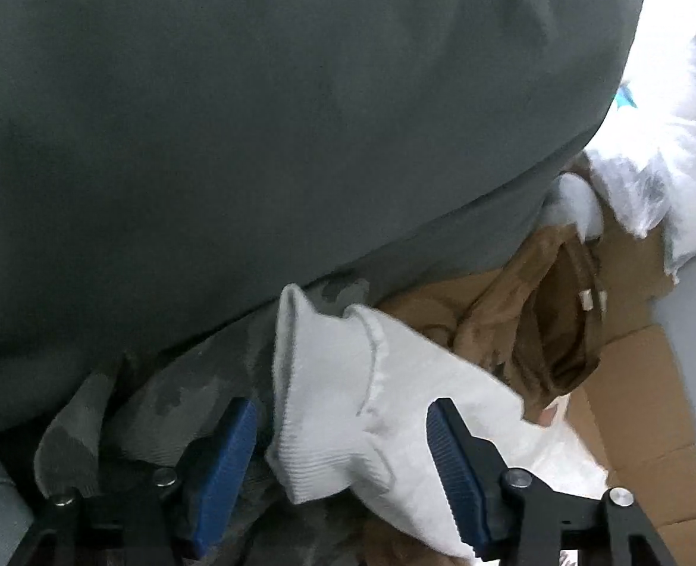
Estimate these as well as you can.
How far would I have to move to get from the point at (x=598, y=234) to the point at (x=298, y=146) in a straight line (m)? 0.579
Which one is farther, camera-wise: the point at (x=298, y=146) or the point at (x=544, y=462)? point at (x=544, y=462)
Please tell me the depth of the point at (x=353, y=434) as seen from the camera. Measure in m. 0.147
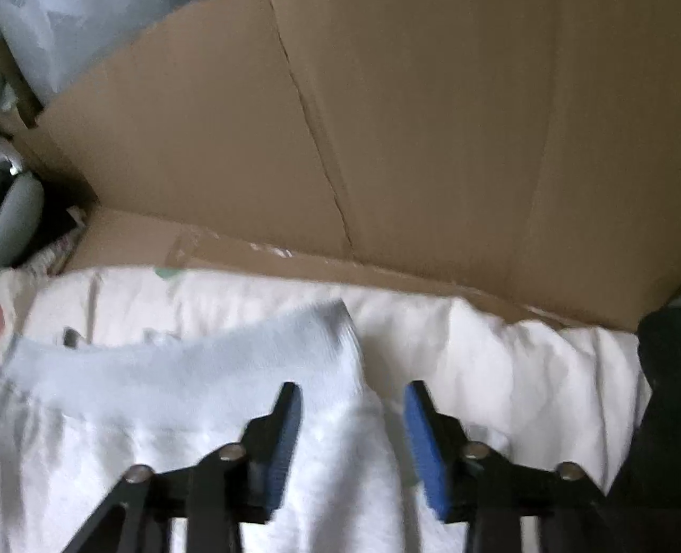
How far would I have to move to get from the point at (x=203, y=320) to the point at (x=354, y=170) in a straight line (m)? 0.161
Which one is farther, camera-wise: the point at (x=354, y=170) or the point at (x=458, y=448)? point at (x=354, y=170)
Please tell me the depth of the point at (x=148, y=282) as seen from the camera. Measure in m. 0.287
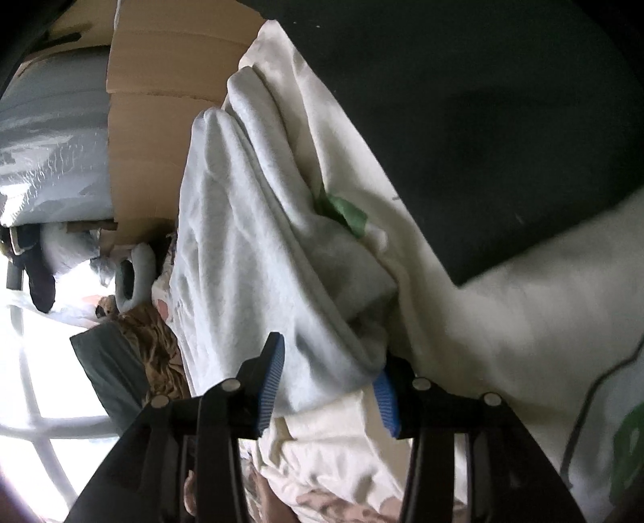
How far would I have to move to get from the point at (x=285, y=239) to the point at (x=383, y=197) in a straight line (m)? 0.048
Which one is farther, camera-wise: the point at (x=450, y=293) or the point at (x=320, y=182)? point at (x=320, y=182)
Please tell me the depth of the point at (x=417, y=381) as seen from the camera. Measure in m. 0.075
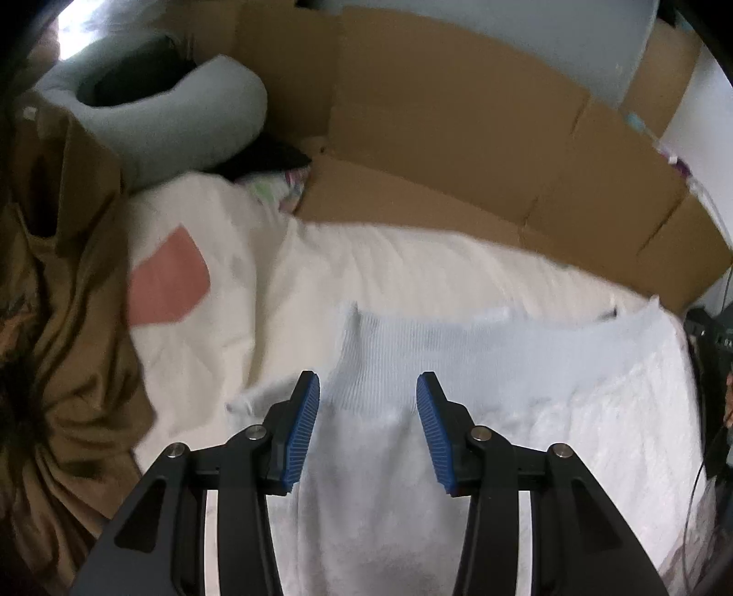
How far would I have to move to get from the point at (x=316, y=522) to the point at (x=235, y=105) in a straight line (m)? 0.314
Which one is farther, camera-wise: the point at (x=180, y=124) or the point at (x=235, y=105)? point at (x=235, y=105)
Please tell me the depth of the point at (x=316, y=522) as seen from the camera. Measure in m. 0.128
